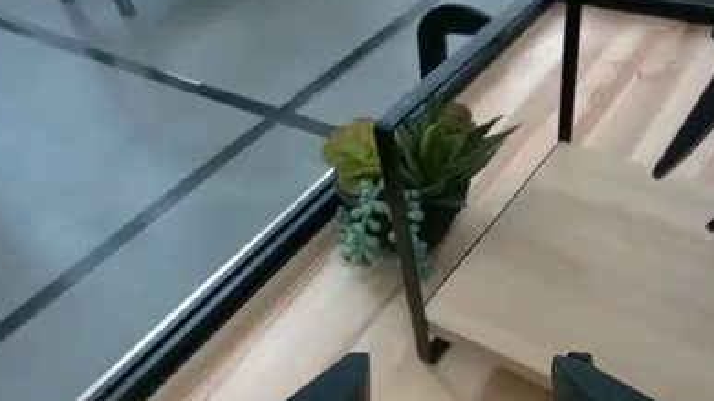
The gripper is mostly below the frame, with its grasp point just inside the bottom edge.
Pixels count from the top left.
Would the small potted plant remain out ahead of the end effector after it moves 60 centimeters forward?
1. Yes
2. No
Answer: 2
